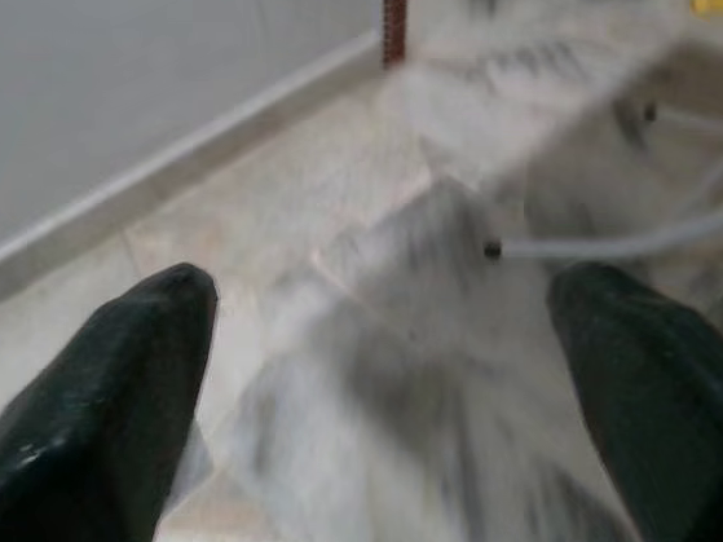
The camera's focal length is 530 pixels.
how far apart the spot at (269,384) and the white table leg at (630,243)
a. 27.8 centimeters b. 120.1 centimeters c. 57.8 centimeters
c

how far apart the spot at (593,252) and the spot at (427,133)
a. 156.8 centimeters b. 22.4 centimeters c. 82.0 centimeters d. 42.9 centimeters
d

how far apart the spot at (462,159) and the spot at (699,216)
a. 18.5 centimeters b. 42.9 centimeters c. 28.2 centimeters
b

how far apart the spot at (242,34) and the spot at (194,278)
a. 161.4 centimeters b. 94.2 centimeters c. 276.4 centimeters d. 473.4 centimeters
b

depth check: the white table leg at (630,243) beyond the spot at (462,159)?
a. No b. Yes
a

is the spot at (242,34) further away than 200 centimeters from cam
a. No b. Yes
a

